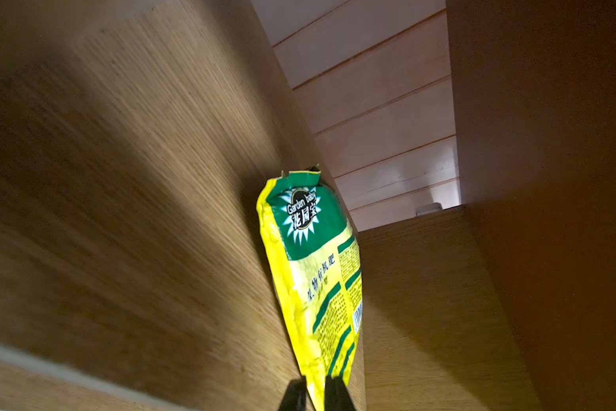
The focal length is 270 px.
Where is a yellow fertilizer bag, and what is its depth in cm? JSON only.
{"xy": [305, 227], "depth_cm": 14.3}
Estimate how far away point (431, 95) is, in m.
0.352
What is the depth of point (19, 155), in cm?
6.6
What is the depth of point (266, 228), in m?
0.123
